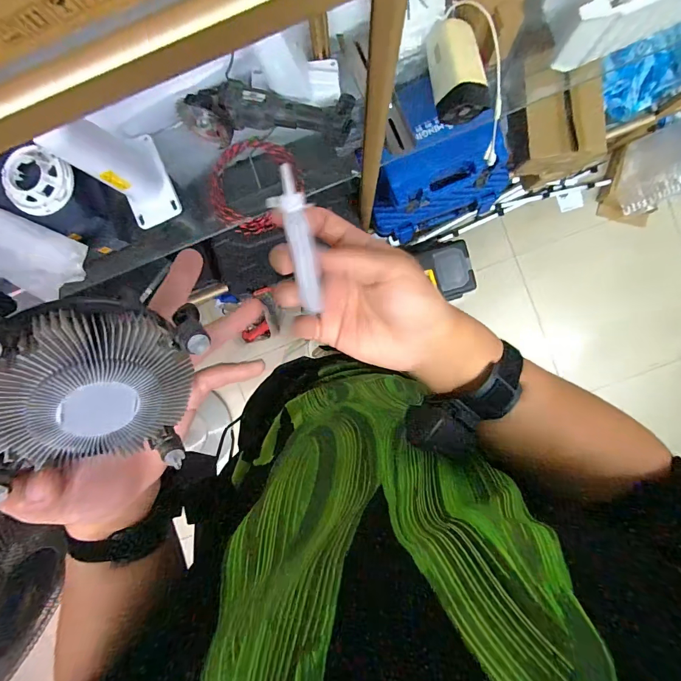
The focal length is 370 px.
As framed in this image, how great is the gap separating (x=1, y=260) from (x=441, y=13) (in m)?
0.919

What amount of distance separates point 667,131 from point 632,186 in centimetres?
18.8

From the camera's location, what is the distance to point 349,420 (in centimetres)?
34.5

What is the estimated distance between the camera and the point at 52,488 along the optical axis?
0.178 m

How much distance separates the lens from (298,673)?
0.560ft

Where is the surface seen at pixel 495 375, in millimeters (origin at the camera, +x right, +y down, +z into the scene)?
(114, 26, 273)

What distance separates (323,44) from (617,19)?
497 mm

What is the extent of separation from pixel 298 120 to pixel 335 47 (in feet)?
0.552

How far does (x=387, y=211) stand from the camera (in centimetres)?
105.5

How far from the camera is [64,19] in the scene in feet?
0.881

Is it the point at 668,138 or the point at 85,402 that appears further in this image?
the point at 668,138

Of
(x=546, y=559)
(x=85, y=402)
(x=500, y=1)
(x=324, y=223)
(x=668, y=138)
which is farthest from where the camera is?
(x=668, y=138)

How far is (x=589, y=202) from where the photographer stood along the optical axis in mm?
1471

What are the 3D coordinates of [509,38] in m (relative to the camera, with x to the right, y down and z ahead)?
(0.303, -0.542, 0.670)

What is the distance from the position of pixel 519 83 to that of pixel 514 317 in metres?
0.863

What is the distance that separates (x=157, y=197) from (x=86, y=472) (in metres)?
0.697

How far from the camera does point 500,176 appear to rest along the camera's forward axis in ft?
3.421

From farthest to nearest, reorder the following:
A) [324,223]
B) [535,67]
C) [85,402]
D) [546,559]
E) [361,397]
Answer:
[535,67]
[361,397]
[324,223]
[546,559]
[85,402]

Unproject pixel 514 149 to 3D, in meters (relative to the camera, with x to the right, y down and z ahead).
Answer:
(0.493, -0.542, 1.056)

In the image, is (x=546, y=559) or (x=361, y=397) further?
(x=361, y=397)

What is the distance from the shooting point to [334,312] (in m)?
0.281

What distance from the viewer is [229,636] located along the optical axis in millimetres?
194

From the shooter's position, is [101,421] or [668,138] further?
[668,138]
